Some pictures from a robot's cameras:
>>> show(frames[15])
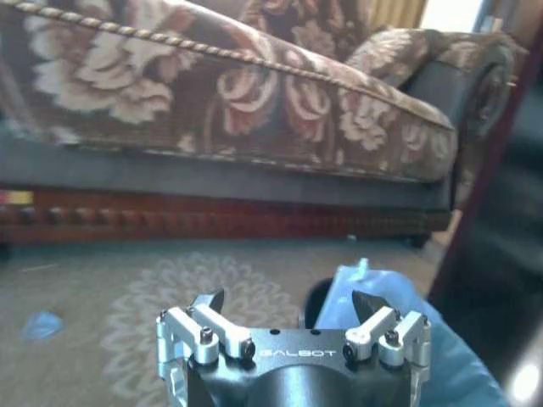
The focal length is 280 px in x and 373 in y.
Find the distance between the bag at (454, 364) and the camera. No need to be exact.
~0.32 meters
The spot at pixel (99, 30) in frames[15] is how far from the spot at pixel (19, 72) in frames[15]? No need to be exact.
~0.12 meters
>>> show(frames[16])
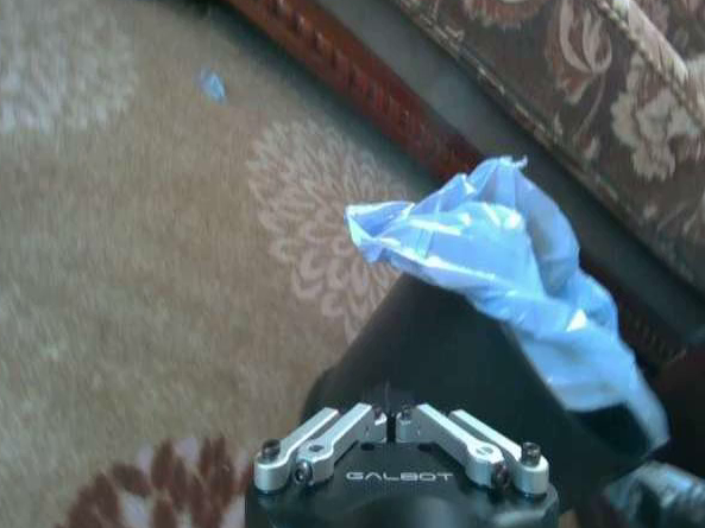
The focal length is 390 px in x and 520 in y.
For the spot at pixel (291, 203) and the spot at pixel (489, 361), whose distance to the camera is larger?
The spot at pixel (291, 203)
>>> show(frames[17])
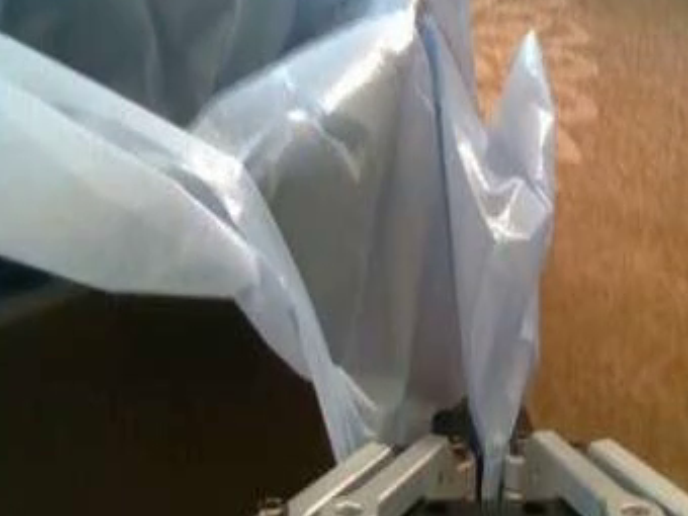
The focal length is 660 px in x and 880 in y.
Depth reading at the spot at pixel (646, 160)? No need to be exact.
~0.52 meters
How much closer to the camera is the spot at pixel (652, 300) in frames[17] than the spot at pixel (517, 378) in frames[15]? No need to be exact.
0.09 meters
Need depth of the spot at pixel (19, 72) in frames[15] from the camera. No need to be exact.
~0.40 meters
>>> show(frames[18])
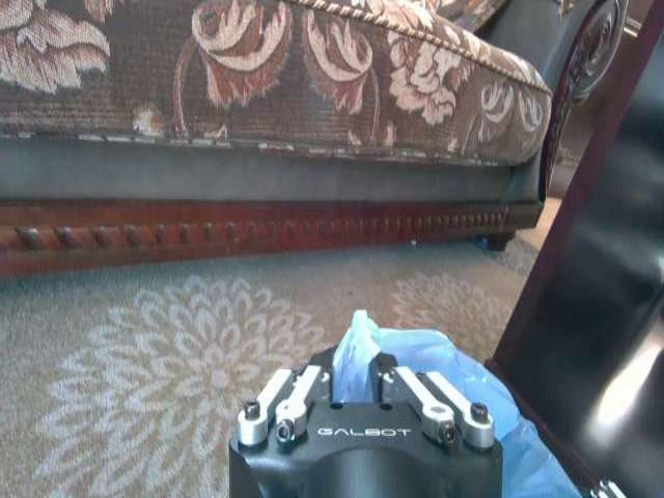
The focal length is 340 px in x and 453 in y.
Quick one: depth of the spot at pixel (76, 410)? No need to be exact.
~0.45 meters
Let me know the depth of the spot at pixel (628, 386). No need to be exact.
~0.48 meters
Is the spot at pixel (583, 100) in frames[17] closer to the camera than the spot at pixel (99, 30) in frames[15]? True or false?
False
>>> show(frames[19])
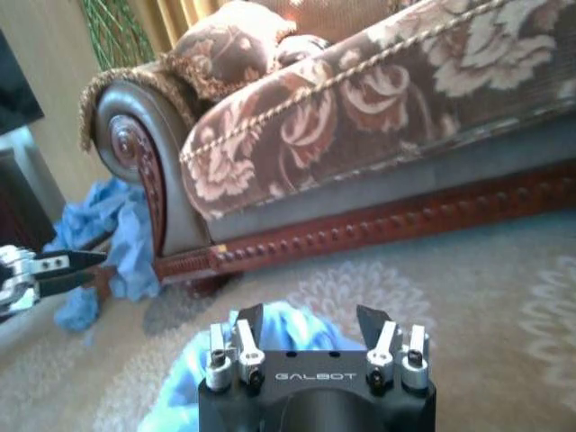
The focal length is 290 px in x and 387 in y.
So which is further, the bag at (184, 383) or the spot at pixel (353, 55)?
The spot at pixel (353, 55)
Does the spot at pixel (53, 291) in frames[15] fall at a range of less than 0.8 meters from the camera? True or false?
True
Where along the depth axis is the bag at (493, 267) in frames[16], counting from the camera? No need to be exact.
~0.26 meters
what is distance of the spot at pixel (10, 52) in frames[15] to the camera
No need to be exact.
~0.39 meters
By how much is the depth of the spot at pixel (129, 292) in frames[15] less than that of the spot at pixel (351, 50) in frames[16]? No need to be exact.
0.11 meters
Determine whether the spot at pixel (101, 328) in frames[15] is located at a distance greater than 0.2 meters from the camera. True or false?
True
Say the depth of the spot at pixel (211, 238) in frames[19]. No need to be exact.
~0.96 meters
